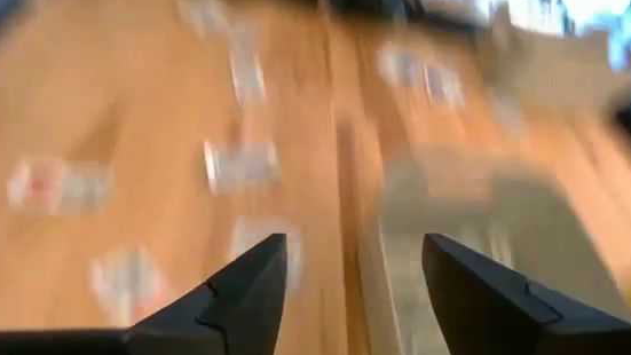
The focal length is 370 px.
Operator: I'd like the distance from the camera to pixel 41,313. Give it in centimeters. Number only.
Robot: 21.4
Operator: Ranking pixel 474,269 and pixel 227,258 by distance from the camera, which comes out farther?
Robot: pixel 227,258
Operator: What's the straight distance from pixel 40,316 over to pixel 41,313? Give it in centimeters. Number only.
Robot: 0.2
